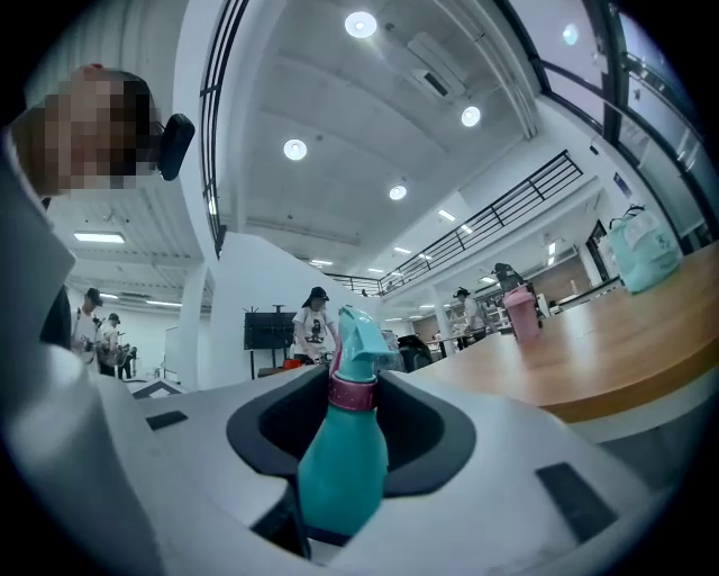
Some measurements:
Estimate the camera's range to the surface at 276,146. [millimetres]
2938 mm.
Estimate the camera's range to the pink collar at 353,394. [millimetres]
86 mm.
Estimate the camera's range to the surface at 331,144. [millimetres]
3161 mm.
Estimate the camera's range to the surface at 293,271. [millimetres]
3587 mm.
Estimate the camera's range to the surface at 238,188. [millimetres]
3260 mm.
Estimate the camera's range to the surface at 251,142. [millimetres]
2679 mm.
